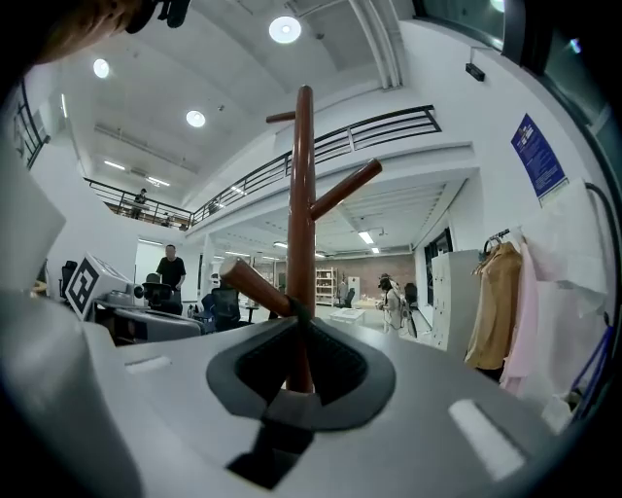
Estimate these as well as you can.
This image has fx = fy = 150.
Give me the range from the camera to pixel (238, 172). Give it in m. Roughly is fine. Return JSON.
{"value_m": 4.7}
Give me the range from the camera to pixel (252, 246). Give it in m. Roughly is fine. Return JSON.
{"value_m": 5.5}
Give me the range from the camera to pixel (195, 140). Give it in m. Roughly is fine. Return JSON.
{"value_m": 3.6}
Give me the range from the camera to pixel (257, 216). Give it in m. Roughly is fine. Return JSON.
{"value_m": 2.6}
